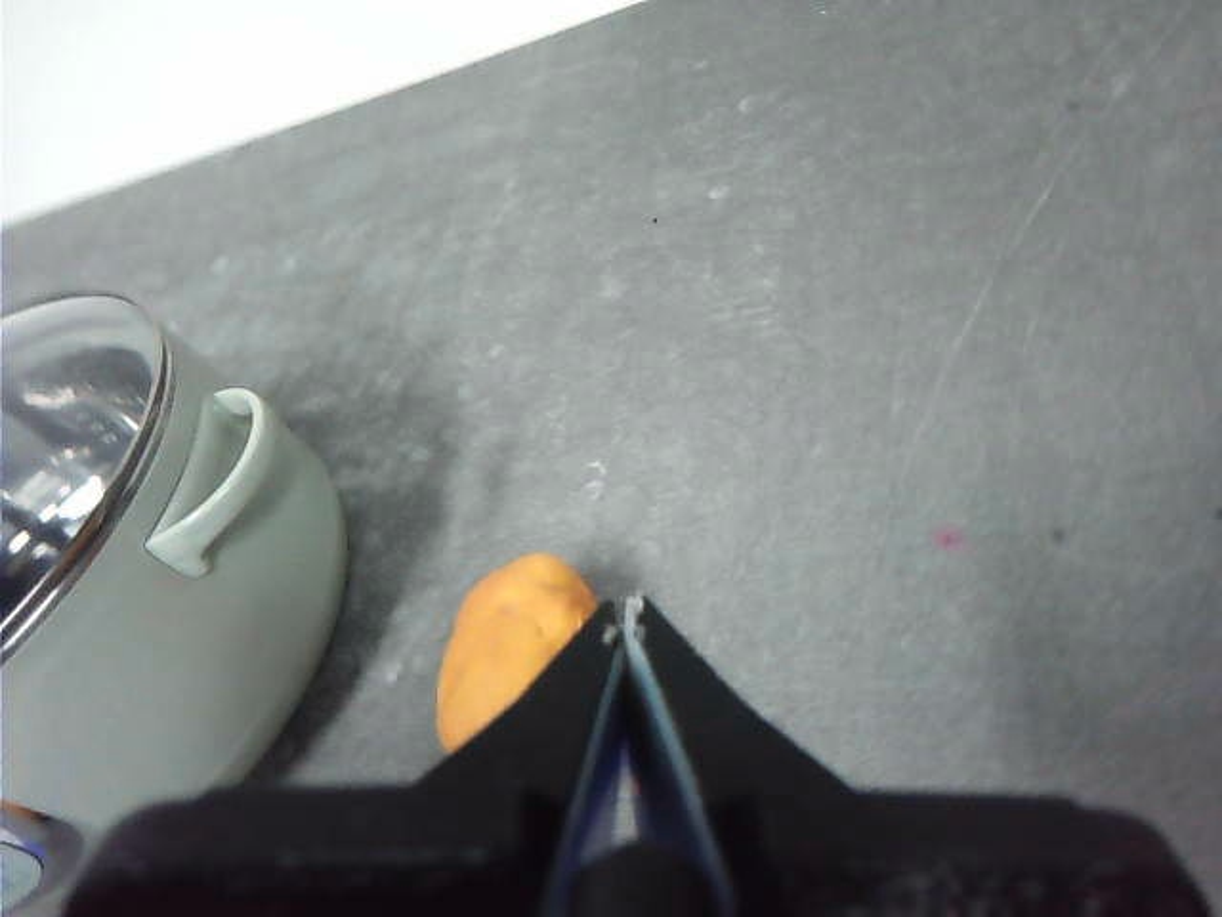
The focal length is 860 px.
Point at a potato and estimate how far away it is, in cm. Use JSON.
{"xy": [506, 640], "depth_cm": 29.9}
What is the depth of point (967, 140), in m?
0.450
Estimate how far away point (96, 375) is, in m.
0.399
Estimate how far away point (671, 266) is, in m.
0.478
